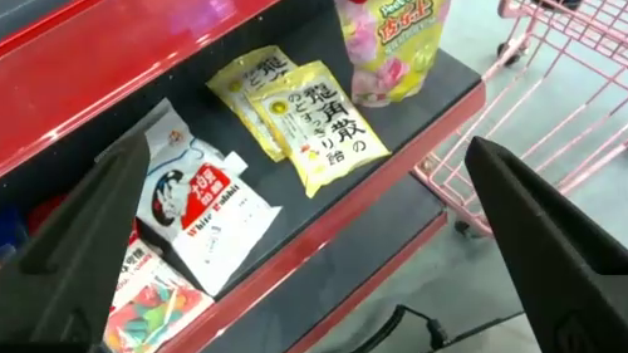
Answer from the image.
does point (544,70) sit closer to the lens than point (231,263) does
=> no
does point (599,96) sit closer to the lens than point (410,15) does
=> no
does point (211,254) sit closer to the lens than point (145,20) does
=> no
